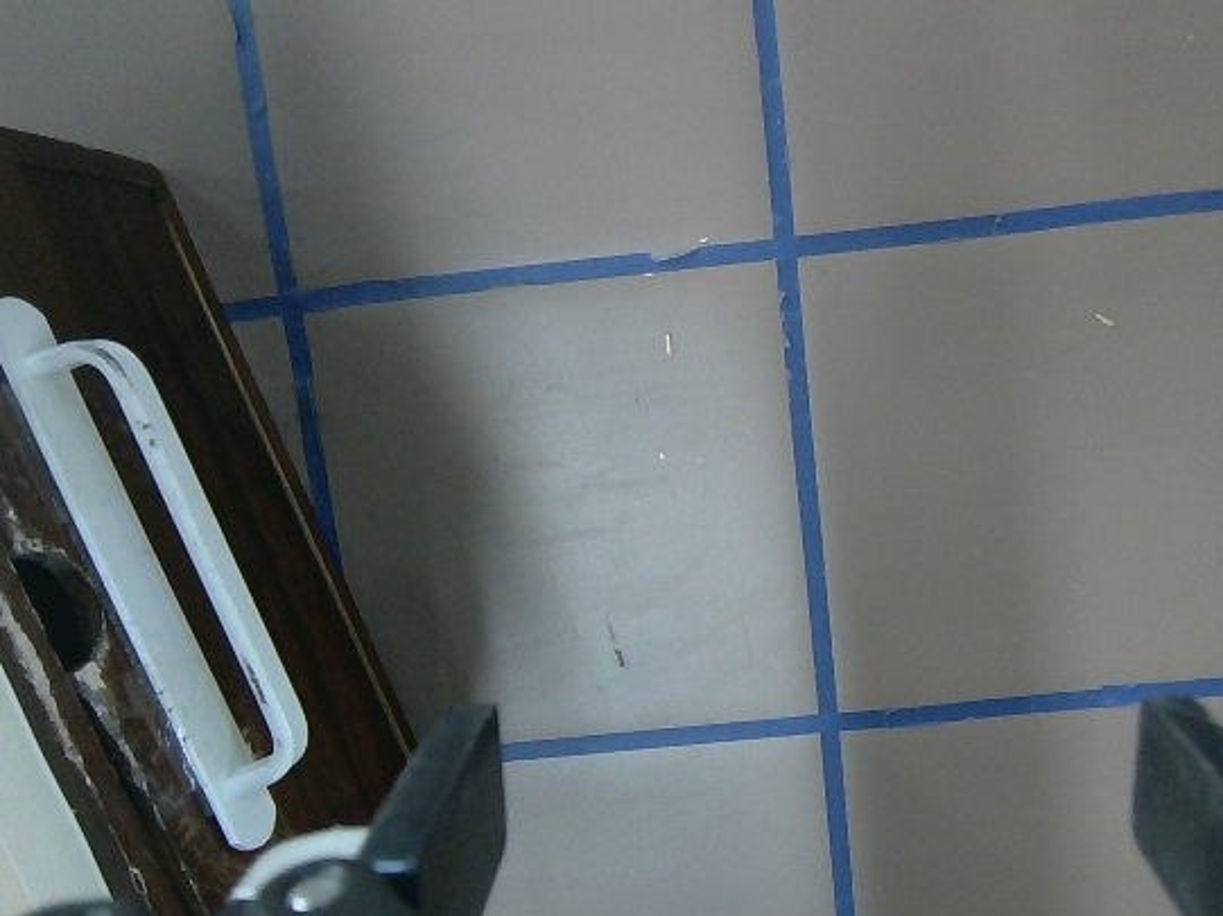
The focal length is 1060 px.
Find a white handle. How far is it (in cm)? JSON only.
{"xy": [233, 781], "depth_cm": 36.8}
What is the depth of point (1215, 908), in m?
0.122
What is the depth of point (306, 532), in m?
0.507
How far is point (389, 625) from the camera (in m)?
0.530
